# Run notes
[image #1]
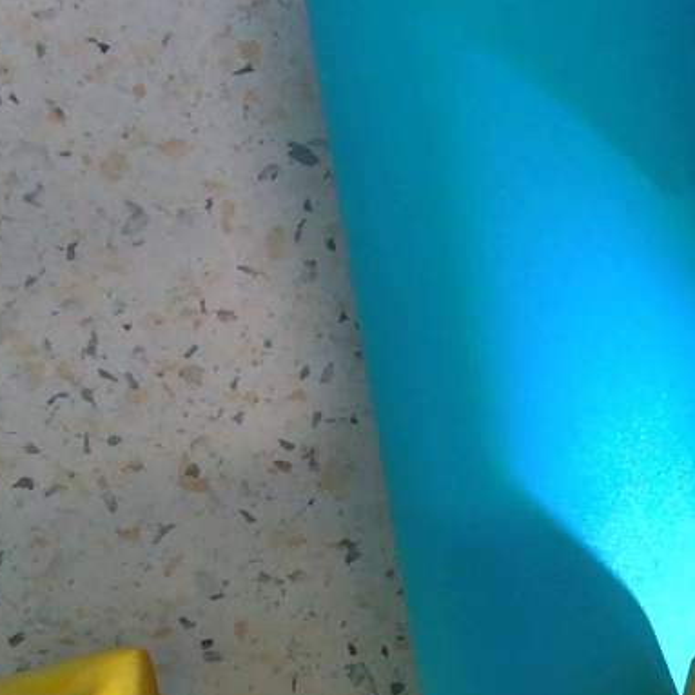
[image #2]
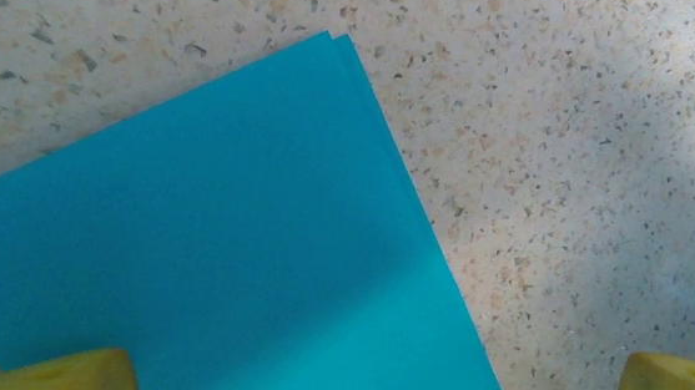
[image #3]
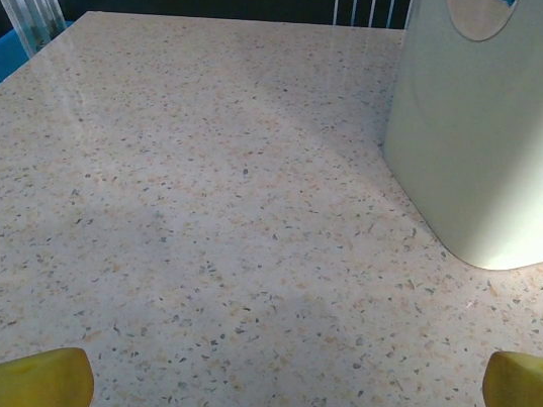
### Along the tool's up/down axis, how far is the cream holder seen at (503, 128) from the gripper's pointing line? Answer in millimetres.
up 38

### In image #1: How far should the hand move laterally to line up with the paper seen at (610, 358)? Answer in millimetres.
right 28

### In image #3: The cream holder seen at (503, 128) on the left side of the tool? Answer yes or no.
no

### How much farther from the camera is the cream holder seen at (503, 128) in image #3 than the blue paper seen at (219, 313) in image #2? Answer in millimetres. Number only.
42

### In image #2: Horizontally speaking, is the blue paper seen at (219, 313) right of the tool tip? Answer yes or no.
no

